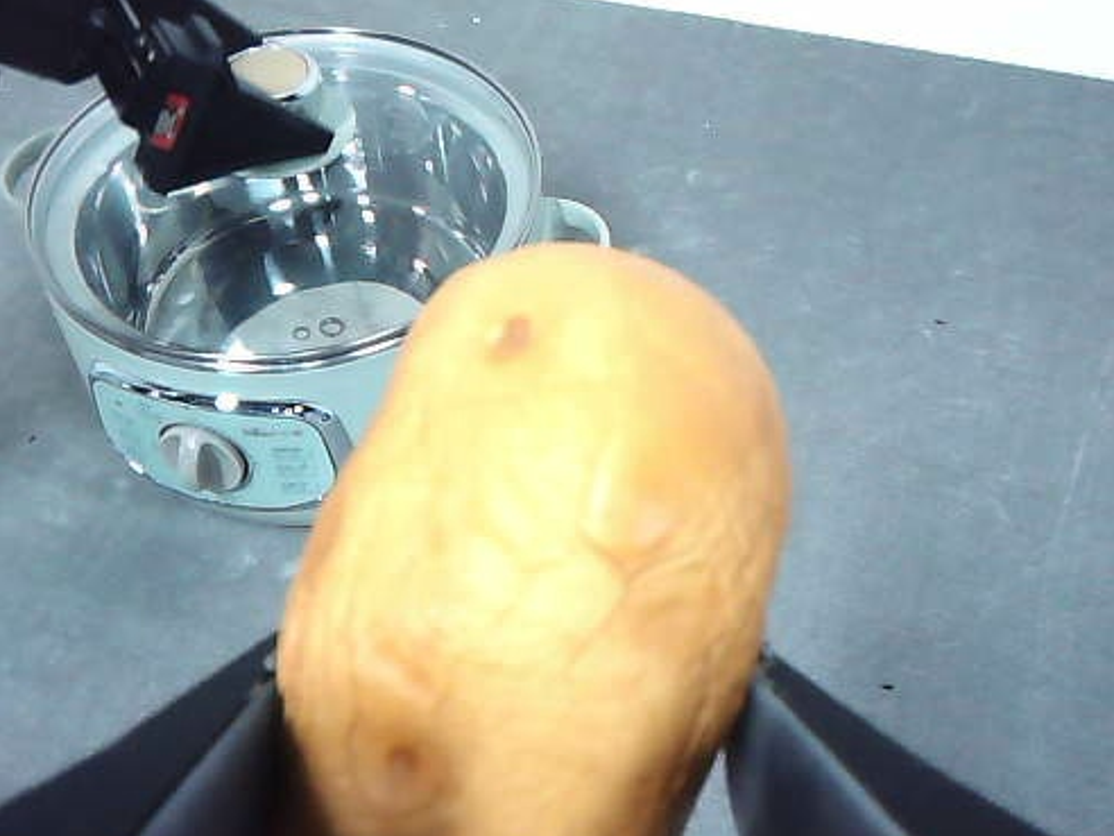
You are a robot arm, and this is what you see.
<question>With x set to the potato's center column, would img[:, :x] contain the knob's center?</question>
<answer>Yes.</answer>
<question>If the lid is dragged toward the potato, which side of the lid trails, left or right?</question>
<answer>Left.</answer>
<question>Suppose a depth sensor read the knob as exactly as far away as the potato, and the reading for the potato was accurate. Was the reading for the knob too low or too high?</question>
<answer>Too low.</answer>
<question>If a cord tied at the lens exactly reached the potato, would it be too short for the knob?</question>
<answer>Yes.</answer>
